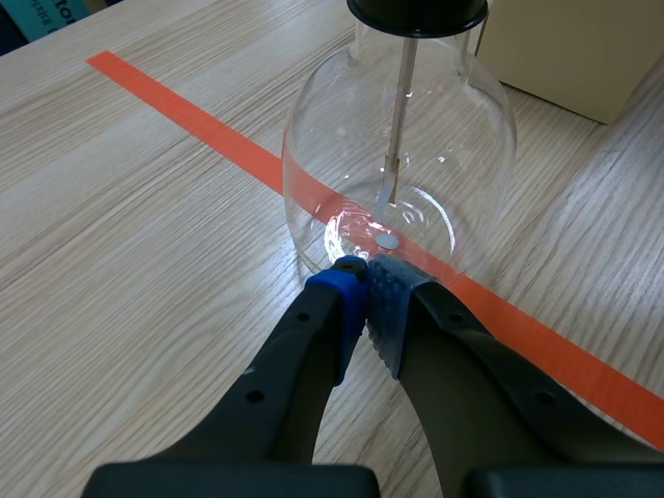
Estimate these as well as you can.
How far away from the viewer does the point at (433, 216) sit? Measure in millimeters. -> 154
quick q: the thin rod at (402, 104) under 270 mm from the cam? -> yep
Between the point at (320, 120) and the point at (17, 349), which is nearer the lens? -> point at (320, 120)
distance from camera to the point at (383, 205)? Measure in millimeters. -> 144
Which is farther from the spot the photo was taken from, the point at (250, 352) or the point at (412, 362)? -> point at (250, 352)
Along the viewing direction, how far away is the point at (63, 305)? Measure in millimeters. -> 194
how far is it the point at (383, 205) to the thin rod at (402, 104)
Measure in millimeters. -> 36
